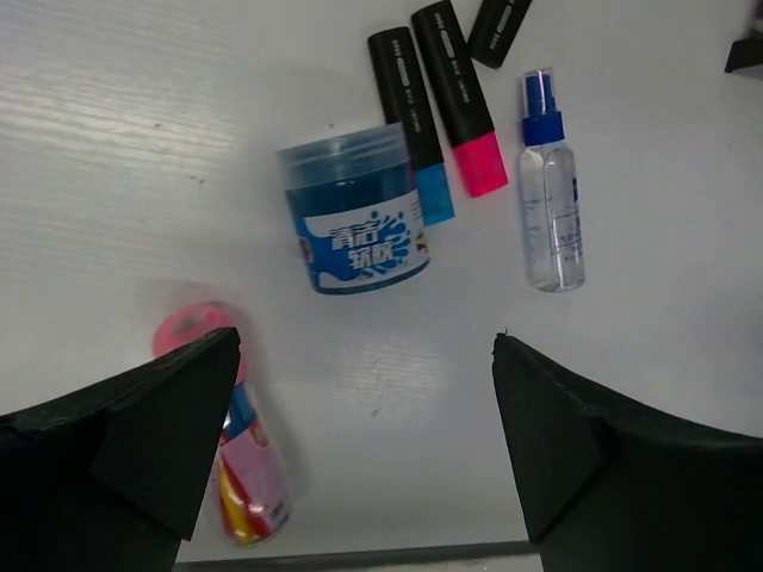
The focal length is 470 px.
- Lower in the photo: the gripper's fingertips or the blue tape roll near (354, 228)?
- the gripper's fingertips
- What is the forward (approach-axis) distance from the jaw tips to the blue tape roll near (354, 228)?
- 0.071m
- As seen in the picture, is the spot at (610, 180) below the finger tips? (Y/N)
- N
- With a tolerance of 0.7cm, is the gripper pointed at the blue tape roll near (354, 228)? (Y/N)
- N
